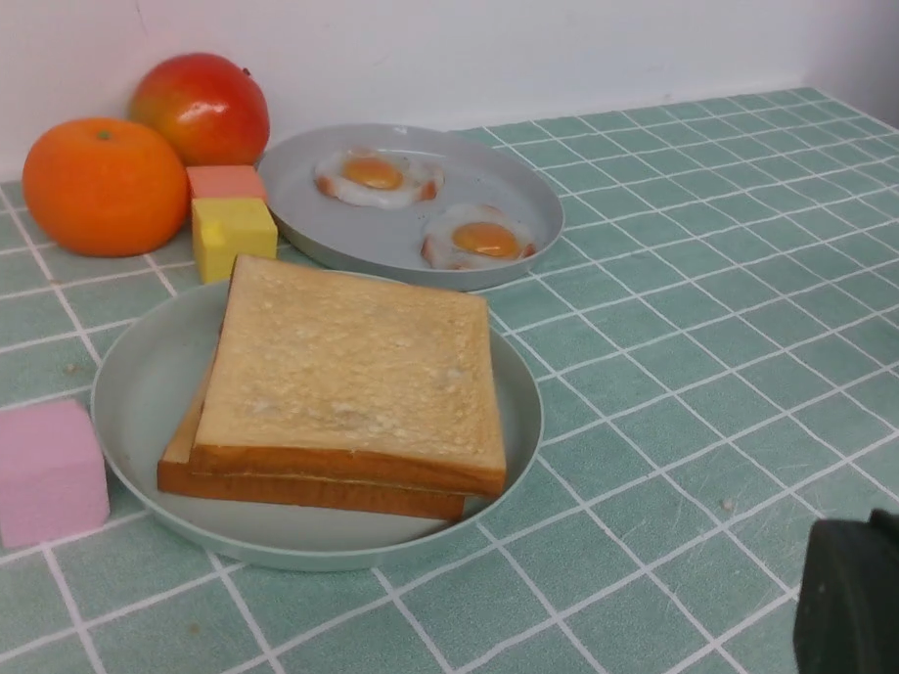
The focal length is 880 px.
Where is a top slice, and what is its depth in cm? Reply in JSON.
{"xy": [349, 397], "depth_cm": 35.1}
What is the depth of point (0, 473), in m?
0.30
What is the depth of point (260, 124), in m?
0.53
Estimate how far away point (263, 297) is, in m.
0.38
